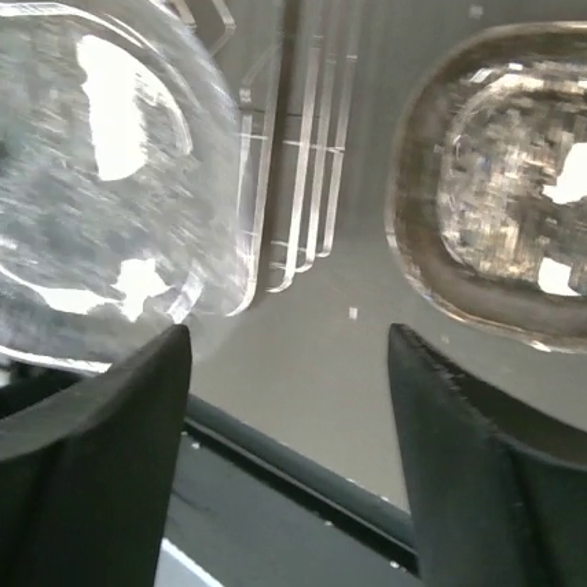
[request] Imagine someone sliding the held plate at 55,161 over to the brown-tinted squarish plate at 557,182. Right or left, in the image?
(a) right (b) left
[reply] a
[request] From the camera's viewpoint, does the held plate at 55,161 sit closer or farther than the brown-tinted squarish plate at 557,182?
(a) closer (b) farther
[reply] a
